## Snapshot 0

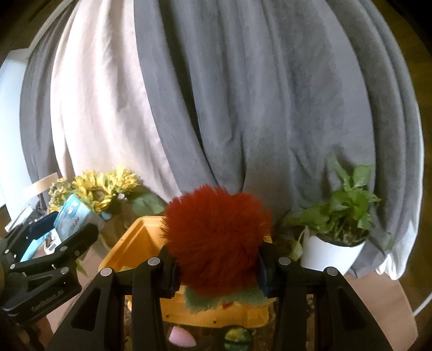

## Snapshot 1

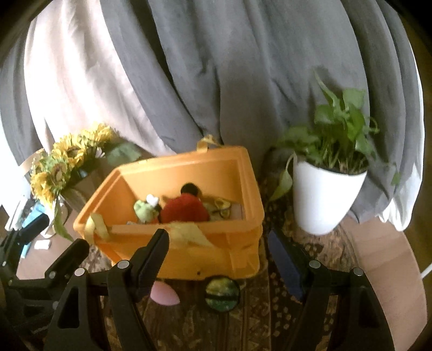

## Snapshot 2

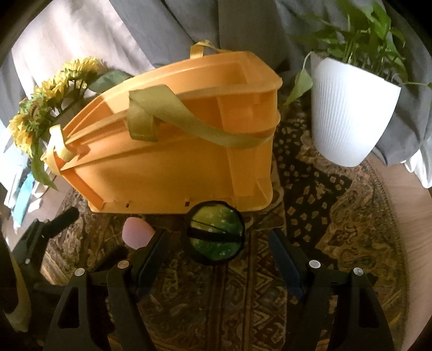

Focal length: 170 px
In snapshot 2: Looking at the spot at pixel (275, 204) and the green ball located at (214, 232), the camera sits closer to the green ball located at (214, 232).
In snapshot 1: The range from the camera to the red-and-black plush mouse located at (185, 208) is 10.0 inches.
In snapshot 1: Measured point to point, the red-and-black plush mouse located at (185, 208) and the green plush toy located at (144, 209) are 5.8 inches apart.
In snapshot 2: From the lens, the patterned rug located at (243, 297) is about 5.4 inches away.
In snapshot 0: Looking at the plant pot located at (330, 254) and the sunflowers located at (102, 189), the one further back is the sunflowers.
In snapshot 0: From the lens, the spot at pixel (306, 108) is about 11.9 inches away.
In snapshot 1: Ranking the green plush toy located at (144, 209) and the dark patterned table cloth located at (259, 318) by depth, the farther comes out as the green plush toy.
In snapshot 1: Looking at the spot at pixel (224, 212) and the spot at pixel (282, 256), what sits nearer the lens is the spot at pixel (282, 256).
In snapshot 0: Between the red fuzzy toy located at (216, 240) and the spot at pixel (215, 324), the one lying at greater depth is the spot at pixel (215, 324).
